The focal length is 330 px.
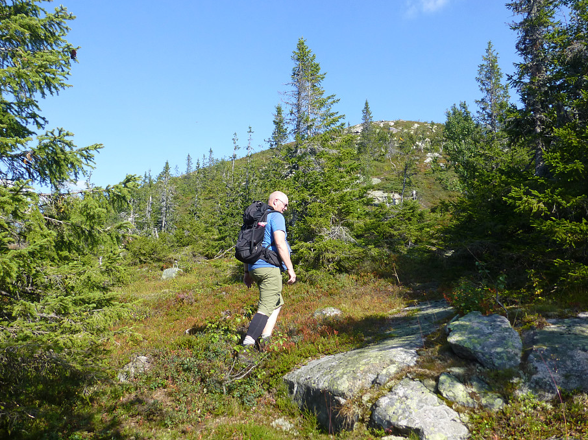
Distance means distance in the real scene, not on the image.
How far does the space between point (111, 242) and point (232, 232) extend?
807 inches

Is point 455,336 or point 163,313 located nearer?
point 455,336

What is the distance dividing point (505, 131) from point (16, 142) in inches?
695

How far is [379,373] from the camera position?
484 centimetres

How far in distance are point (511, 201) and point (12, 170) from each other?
1022 centimetres

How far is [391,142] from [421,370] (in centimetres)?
7769

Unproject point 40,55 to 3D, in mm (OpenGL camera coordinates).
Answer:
(-4601, 2992, -5973)

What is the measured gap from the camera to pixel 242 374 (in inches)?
234

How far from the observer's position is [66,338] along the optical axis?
4280mm

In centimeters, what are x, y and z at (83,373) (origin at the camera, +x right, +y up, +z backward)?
(-334, -244, -517)

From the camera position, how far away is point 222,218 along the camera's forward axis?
27901 millimetres

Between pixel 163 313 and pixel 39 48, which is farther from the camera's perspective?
pixel 163 313

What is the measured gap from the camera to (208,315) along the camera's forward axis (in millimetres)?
9783

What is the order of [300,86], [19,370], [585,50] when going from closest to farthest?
[19,370] → [585,50] → [300,86]

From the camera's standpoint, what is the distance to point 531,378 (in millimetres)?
4187

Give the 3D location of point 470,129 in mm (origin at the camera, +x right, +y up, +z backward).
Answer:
(23081, 11823, -43726)

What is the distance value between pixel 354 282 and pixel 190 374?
7742mm

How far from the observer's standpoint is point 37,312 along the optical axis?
15.4 ft

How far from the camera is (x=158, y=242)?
31.6m

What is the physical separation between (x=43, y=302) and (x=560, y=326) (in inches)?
306

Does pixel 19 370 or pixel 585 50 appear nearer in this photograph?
pixel 19 370

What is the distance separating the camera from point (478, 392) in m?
4.16

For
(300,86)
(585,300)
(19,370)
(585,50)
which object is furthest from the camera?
(300,86)
